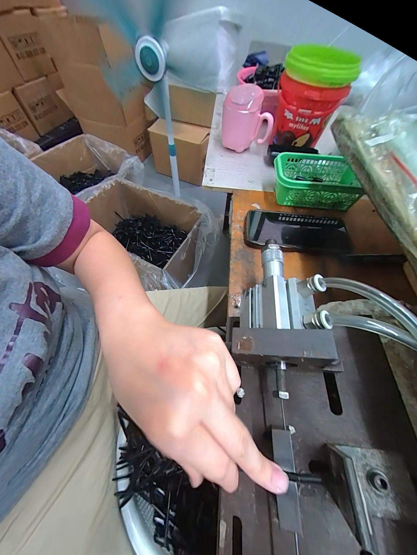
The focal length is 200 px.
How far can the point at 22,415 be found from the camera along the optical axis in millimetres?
189

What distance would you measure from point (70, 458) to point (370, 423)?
0.364 metres

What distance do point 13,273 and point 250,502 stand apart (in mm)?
271

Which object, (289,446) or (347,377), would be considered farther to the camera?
(347,377)

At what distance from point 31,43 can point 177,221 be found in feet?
6.356

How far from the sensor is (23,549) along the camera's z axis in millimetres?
222

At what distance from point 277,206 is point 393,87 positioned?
28.3 cm

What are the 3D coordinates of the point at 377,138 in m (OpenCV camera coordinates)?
(0.192, -0.158, 0.222)

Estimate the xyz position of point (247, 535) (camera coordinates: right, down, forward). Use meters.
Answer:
(0.029, 0.190, 0.144)

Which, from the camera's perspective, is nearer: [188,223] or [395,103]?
[395,103]

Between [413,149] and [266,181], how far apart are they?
9.51 inches

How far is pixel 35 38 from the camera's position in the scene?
4.622 ft

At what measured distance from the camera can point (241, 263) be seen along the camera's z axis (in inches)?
11.81

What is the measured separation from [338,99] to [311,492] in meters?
0.574

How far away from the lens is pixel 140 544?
26.9cm

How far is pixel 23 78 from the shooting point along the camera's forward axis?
1.472 metres

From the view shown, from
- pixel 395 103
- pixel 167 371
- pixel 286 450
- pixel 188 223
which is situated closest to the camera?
pixel 167 371

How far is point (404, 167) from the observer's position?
0.183m

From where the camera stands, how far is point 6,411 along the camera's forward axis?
6.18 inches

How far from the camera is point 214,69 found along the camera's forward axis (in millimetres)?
1065

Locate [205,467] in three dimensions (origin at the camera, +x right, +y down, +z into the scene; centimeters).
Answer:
(-0.2, 10.2, 10.4)

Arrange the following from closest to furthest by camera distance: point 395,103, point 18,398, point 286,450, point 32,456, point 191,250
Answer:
point 286,450 → point 18,398 → point 32,456 → point 395,103 → point 191,250

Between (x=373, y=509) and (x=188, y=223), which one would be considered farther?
(x=188, y=223)
